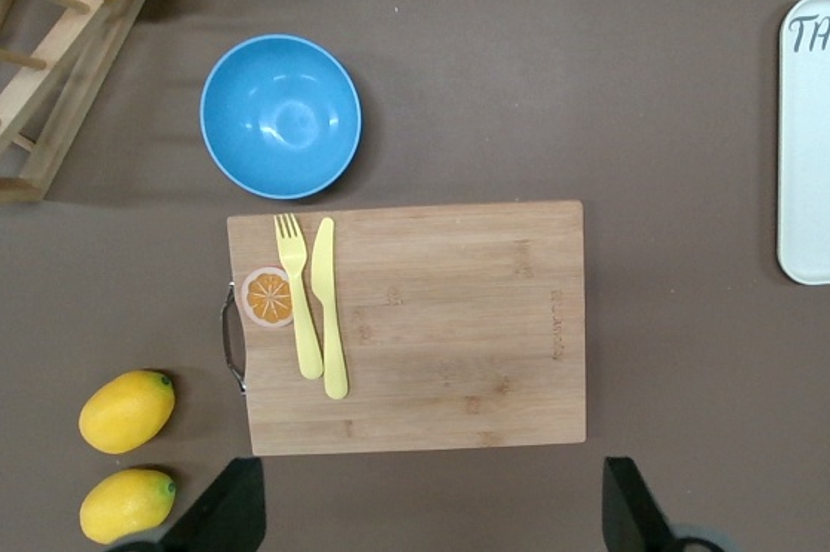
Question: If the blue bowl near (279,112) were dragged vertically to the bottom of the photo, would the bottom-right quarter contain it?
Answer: no

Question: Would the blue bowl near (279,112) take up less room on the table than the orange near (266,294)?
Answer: no

